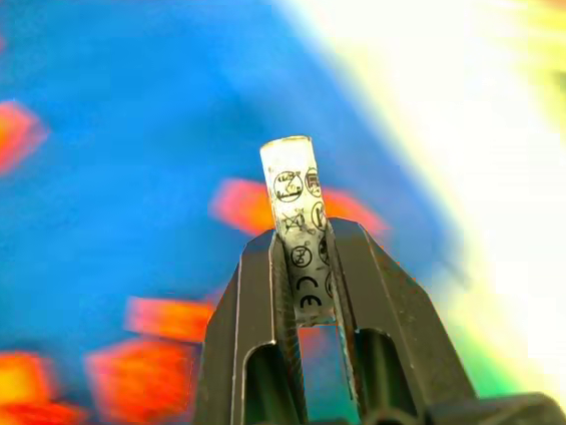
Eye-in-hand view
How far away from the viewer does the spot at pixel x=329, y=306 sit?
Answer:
Approximately 9.7 centimeters.
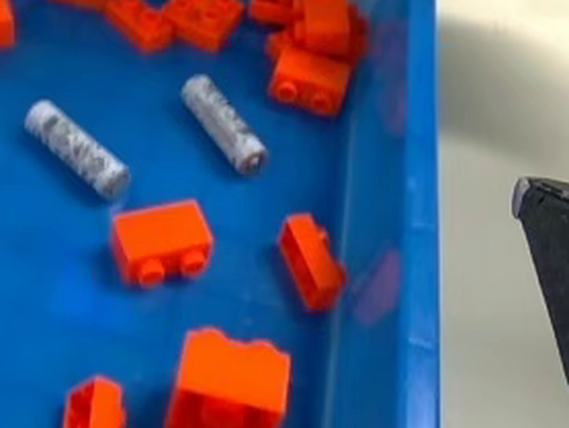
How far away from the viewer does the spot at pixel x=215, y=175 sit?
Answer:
Approximately 30.6 centimeters.
